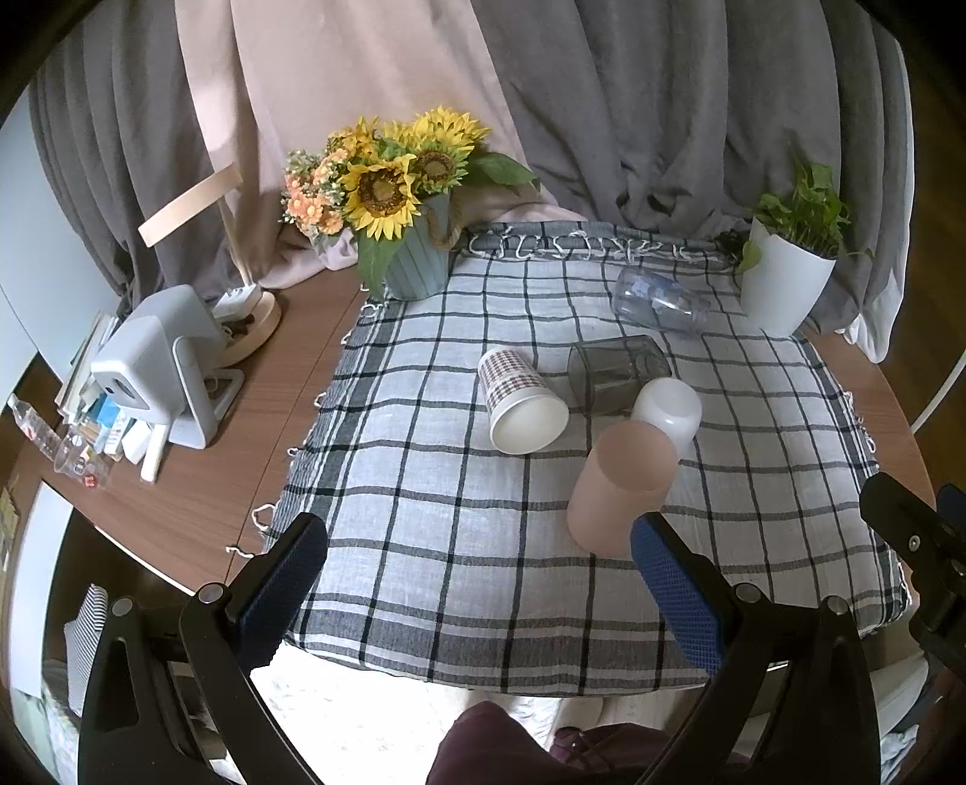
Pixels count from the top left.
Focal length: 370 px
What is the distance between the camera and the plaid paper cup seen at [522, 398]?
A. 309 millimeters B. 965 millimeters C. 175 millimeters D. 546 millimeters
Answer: A.
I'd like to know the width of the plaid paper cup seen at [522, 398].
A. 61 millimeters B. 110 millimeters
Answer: A.
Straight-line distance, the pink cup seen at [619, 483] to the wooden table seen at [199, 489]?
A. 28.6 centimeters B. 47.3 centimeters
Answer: B.
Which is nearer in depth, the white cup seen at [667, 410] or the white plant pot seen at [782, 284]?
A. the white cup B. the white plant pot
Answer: A.
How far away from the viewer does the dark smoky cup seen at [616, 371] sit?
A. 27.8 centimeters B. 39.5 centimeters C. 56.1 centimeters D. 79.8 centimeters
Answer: B.
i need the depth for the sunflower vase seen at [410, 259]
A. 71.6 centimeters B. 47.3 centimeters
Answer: B.
